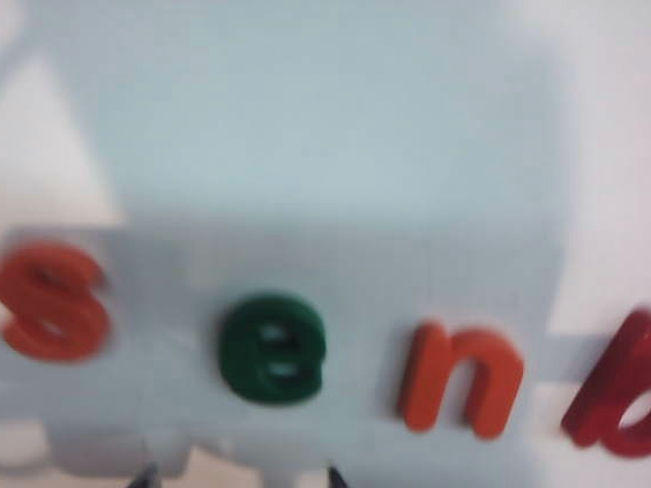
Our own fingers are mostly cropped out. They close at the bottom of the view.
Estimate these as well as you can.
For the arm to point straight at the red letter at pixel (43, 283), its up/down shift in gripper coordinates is 3 centimeters up.
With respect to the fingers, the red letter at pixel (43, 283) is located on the left.
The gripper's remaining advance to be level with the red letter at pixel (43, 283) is 2 centimeters.
